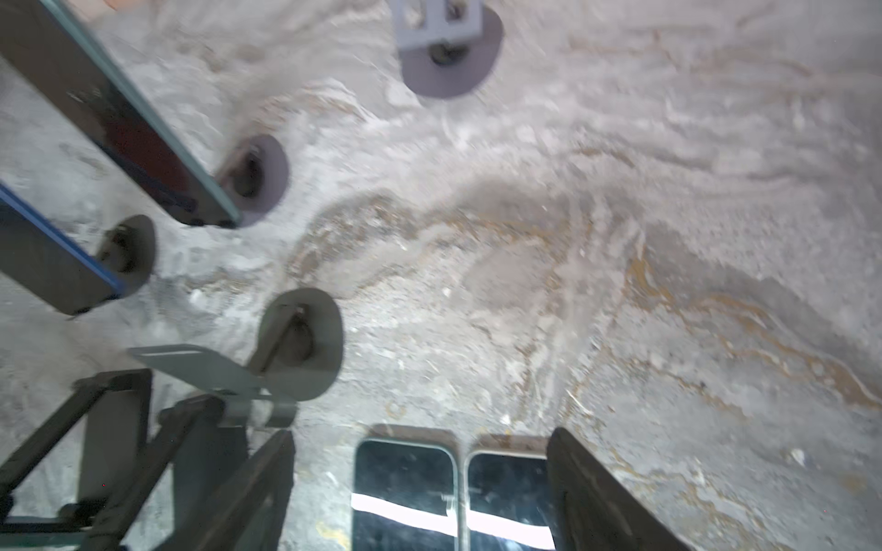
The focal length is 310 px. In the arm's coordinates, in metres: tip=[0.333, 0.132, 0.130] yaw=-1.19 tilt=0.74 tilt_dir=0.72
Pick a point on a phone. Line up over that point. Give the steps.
Phone: at (405, 473)
Where the gripper would land: (477, 394)
Gap right in the image: about -0.046 m
Gap up in the image: about -0.046 m
Image right, in the arm's axes = (cos(yaw), sin(yaw)) = (cos(-1.19), sin(-1.19)) = (0.372, -0.928)
Image up, in the arm's axes = (-sin(yaw), cos(yaw)) = (0.928, 0.372)
Move = gap right * image right + gap up * image up = -0.046 * (0.372, -0.928) + (-0.046) * (0.928, 0.372) = (-0.060, 0.026) m
Target = tip + move = (0.333, 0.132) + (-0.060, 0.026) = (0.273, 0.158) m
Length of the move = sqrt((-0.060)^2 + 0.026^2) = 0.065 m
Already lined up (within 0.02 m)? 0.065 >= 0.02, so no
